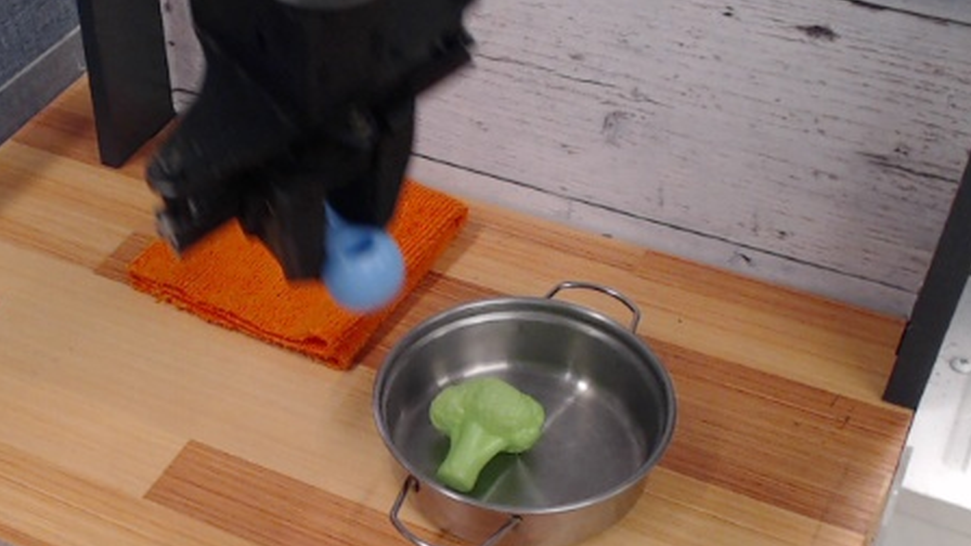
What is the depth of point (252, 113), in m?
0.32
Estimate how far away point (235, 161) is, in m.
0.31
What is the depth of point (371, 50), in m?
0.31
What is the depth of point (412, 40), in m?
0.33
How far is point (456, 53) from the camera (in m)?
0.36
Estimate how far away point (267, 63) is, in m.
0.31
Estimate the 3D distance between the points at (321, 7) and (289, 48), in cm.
2.1
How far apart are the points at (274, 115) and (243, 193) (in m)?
0.02
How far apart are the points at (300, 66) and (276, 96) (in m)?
0.02
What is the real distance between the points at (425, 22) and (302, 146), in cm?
4.4
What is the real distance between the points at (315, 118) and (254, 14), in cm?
2.9
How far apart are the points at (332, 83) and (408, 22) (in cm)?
3.5
